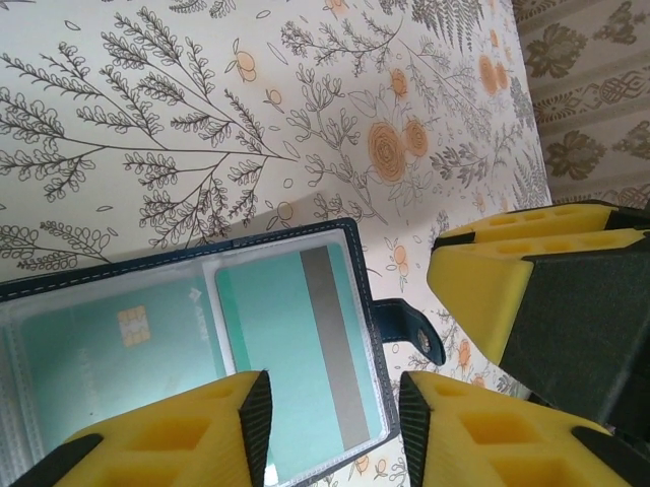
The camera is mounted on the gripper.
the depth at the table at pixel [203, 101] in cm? ~16.0 cm.
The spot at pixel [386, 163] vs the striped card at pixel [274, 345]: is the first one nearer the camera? No.
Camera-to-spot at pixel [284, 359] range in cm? ~15.3 cm.
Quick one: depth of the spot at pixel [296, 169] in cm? ~19.3 cm.
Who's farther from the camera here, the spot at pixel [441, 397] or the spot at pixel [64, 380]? The spot at pixel [64, 380].
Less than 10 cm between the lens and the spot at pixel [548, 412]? Yes.
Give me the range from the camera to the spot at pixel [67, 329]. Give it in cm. ~11.0 cm.
